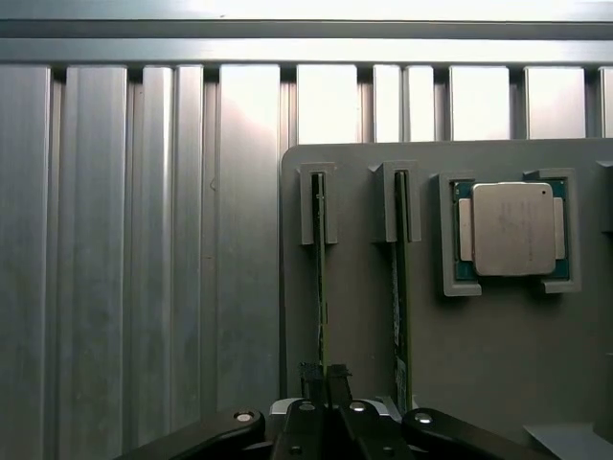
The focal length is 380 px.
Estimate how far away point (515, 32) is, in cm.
19.7
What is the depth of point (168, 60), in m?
0.194
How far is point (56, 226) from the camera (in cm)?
19.0
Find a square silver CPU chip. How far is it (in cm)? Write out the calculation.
Location: (513, 216)
Edges: (512, 183), (514, 275)
Size in pixels = √((514 - 512)² + (275 - 183)²) = 92 px
True size ≈ 4.2 cm
Depth = focal length × true size / size in pixels = 380 × 4.2 / 92 = 17.3 cm
